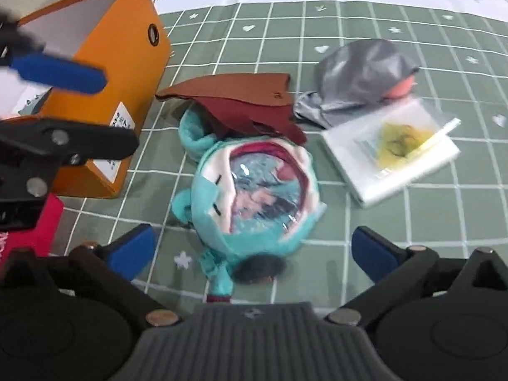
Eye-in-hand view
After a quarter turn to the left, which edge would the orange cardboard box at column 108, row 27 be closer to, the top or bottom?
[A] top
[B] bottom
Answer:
B
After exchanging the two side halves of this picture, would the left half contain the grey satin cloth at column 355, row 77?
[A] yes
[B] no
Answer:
A
